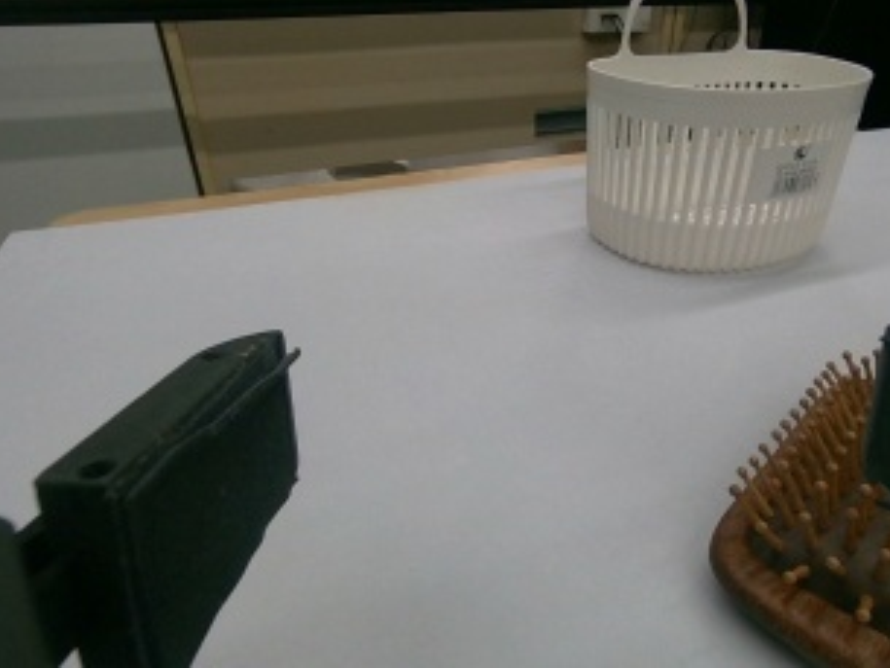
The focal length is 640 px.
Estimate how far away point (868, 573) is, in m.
0.159
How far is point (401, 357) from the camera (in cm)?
28.5
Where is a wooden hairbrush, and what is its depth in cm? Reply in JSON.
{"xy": [824, 558], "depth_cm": 16.3}
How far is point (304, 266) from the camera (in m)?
0.364
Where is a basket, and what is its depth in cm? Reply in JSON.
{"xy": [722, 129], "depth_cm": 31.0}
